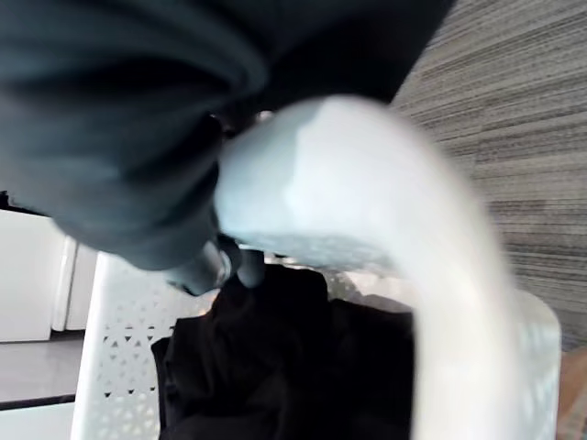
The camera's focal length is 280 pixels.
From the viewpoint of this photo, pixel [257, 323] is 19.4 cm away.
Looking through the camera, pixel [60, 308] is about 49.8 cm away.
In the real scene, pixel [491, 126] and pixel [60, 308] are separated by 88.4 cm, point to point.
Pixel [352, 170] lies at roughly 6.2 cm from the camera.
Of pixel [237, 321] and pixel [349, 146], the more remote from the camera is pixel [237, 321].
